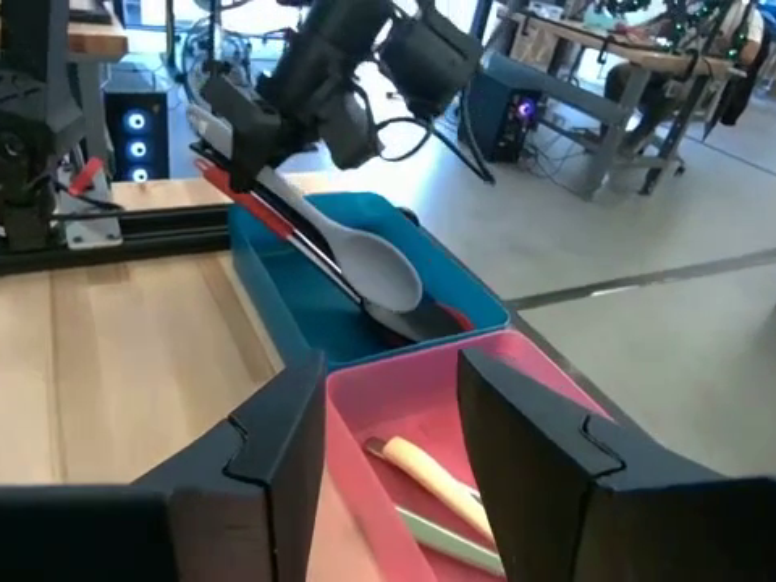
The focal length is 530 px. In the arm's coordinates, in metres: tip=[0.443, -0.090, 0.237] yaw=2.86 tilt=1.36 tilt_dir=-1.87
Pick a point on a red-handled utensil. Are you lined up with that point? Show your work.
Red-handled utensil: pixel (261, 206)
Spot straight below the gripper: below the image
Offset right in the image ≈ -0.086 m
Offset up in the image ≈ 0.400 m
Image right, in the arm's axes = (cos(yaw), sin(yaw)) = (cos(2.86), sin(2.86)) = (-0.961, 0.278)
Image up, in the arm's axes = (-sin(yaw), cos(yaw)) = (-0.278, -0.961)
Move = offset right × image right + offset up × image up = -0.086 × (-0.961, 0.278) + 0.400 × (-0.278, -0.961) = (-0.029, -0.408) m
Goal = tip + move = (0.443, -0.090) + (-0.029, -0.408) = (0.414, -0.498) m
Length of the move = √((-0.029)² + (-0.408)²) = 0.409 m
Lined up (within 0.02 m)? 0.409 ≥ 0.02, so no
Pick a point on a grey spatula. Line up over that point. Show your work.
Grey spatula: pixel (379, 265)
Spot straight below the gripper: below the image
Offset right in the image ≈ 0.034 m
Offset up in the image ≈ 0.357 m
Image right, in the arm's axes = (cos(yaw), sin(yaw)) = (cos(2.86), sin(2.86)) = (-0.961, 0.278)
Image up, in the arm's axes = (-sin(yaw), cos(yaw)) = (-0.278, -0.961)
Move = offset right × image right + offset up × image up = 0.034 × (-0.961, 0.278) + 0.357 × (-0.278, -0.961) = (-0.132, -0.334) m
Goal = tip + move = (0.443, -0.090) + (-0.132, -0.334) = (0.311, -0.424) m
Length of the move = √((-0.132)² + (-0.334)²) = 0.359 m
Lined up to begin with (within 0.02 m)? 0.359 ≥ 0.02, so no
